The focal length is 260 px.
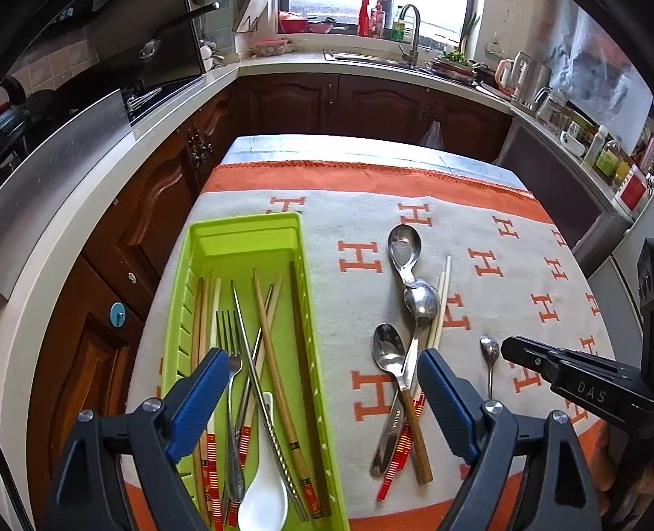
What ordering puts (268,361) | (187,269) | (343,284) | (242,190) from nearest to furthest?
(268,361)
(187,269)
(343,284)
(242,190)

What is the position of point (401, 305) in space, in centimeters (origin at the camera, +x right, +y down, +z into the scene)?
(7.6, 4.0, 25.4)

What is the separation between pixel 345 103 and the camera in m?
0.824

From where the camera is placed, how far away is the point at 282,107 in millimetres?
825

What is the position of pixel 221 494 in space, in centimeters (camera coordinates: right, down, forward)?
(-8.0, 17.3, 13.0)

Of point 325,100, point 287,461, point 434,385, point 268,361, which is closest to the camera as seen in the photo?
point 434,385

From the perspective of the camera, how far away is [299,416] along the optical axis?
18.1 centimetres

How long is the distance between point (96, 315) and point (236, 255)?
0.717ft

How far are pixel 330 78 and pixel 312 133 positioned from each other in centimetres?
23.4

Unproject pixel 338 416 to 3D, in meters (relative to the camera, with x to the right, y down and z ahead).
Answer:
(0.010, 0.121, 0.184)

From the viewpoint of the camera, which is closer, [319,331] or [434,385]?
[434,385]

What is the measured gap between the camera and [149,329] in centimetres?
21.5

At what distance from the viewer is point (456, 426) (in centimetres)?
6.7

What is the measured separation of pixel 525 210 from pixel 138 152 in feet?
2.245

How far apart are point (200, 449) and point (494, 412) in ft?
0.658

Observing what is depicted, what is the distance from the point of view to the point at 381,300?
10.09 inches

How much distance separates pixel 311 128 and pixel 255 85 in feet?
0.894

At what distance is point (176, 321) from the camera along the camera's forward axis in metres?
0.184

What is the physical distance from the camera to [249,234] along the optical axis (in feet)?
0.870

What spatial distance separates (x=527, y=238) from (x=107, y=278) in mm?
655

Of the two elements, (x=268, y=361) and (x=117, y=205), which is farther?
(x=117, y=205)

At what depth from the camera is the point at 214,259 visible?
271 millimetres

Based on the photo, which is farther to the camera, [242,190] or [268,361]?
[242,190]
